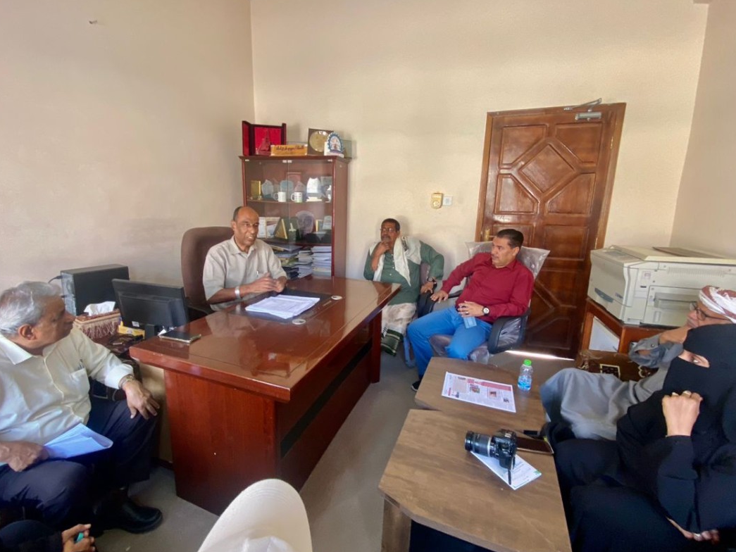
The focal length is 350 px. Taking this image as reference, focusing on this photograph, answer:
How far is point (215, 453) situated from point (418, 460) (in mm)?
809

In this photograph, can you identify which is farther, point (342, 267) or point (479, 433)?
point (342, 267)

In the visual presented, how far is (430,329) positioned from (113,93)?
8.94 feet

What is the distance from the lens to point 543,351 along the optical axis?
331cm

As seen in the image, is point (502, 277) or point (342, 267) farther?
point (342, 267)

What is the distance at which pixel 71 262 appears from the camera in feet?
6.74

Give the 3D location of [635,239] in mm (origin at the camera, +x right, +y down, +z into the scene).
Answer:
(2167, -305, 2912)

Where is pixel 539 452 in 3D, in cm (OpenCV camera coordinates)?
(60, 62, 127)

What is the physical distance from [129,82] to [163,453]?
2397mm

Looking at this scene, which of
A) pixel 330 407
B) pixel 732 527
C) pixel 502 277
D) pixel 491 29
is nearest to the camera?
pixel 732 527

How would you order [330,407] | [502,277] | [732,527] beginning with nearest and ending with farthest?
1. [732,527]
2. [330,407]
3. [502,277]

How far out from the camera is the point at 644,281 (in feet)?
6.80

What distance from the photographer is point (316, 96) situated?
3.41 meters

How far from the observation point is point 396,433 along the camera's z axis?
2.07m

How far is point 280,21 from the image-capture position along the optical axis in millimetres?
3356

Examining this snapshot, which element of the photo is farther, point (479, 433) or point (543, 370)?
point (543, 370)

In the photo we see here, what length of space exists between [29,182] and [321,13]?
285cm

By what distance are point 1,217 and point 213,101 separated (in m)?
1.92

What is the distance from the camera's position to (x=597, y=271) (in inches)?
101

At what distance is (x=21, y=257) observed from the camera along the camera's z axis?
5.96 ft

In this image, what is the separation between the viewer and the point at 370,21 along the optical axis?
3.14 meters

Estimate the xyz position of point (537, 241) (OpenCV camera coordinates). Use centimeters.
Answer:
(148, -31, 312)

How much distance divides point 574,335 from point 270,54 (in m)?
4.02
